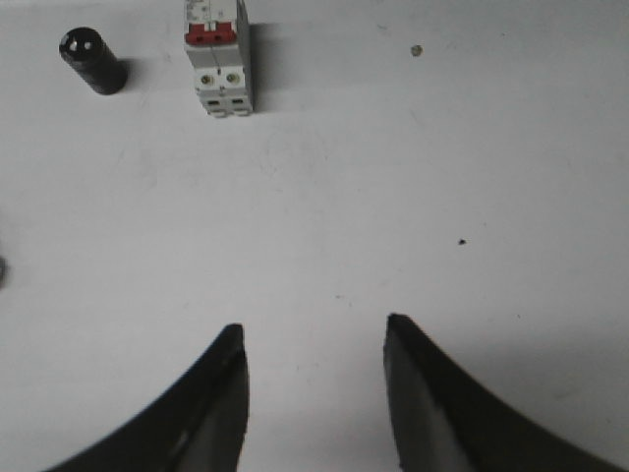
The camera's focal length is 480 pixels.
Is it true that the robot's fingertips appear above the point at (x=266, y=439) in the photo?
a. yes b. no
a
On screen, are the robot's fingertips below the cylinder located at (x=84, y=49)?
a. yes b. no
a
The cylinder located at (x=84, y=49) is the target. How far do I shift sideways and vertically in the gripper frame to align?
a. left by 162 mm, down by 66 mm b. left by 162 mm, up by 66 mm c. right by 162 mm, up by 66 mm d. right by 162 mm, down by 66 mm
b
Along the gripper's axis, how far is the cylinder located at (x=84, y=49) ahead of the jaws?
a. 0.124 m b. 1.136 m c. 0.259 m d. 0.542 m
c
